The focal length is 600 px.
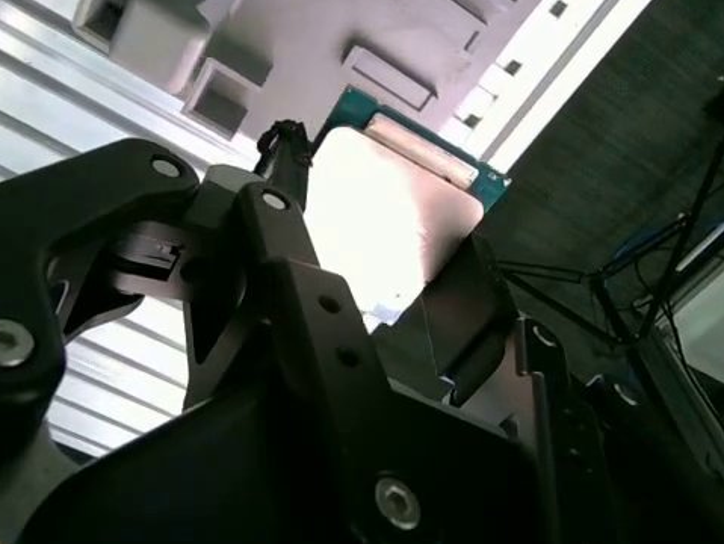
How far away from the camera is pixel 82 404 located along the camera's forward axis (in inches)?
20.64

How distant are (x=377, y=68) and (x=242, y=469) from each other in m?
0.30

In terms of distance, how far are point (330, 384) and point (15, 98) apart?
15.15 inches

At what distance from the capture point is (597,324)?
1346mm

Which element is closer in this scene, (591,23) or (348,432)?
(348,432)

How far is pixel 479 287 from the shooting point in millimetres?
142

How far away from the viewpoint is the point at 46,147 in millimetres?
386

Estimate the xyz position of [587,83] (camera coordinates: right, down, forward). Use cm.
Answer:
(44.0, -36.8, 116.9)

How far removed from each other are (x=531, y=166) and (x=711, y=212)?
40.5cm

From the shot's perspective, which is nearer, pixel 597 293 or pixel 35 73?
pixel 35 73

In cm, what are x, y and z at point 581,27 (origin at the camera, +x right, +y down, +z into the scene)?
(12.5, -14.0, 34.0)

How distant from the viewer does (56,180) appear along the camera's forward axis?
88mm

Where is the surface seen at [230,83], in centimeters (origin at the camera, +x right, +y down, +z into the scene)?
(-7.9, -11.3, 35.2)

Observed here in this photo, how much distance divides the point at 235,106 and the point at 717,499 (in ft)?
1.05

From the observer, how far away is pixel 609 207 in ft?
4.36

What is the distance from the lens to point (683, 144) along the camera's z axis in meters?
1.24

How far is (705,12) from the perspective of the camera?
1.09m

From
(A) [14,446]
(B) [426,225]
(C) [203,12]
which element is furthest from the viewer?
(C) [203,12]

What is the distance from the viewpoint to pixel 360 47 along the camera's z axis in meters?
0.33

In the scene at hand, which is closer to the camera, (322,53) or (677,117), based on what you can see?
(322,53)

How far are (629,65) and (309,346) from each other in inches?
49.45

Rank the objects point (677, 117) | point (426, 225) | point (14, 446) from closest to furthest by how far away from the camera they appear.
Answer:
1. point (14, 446)
2. point (426, 225)
3. point (677, 117)

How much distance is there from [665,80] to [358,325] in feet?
4.21
